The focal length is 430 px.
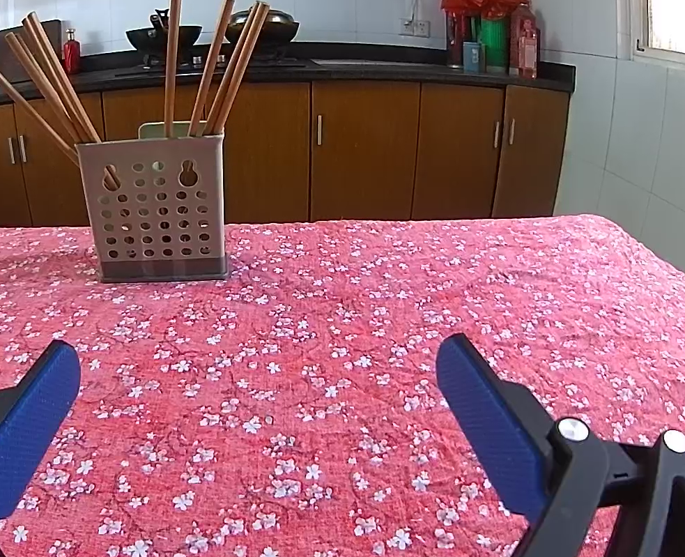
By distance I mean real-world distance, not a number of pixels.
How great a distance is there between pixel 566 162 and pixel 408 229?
5.242ft

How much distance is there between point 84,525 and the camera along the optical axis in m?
0.170

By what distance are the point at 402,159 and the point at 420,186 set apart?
0.469 feet

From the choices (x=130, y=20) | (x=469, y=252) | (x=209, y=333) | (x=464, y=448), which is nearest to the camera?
(x=464, y=448)

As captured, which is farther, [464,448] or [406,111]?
[406,111]

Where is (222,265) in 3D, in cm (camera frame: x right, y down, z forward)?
(-11.6, -1.2, 40.9)

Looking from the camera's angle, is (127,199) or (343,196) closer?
(127,199)

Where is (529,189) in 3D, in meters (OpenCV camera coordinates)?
(0.861, -0.365, 1.797)

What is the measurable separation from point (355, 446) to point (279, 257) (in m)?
0.254

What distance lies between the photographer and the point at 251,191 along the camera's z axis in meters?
1.552

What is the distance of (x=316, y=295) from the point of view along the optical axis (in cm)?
40.0

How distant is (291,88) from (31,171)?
1.067 meters

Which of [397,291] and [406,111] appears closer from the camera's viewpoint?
[397,291]

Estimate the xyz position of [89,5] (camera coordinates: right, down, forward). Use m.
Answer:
(-1.167, -1.293, 1.478)

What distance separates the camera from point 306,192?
1602 mm

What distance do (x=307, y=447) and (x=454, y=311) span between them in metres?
0.200

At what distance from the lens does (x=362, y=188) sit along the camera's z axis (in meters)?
1.638

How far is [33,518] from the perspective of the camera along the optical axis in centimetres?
16.2

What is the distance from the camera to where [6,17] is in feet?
4.501

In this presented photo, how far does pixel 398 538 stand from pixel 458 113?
1619 mm

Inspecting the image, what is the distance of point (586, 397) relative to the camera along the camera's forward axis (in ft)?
0.933

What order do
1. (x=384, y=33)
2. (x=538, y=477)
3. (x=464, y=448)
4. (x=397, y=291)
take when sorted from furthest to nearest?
(x=384, y=33), (x=397, y=291), (x=464, y=448), (x=538, y=477)

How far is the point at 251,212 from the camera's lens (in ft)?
5.241
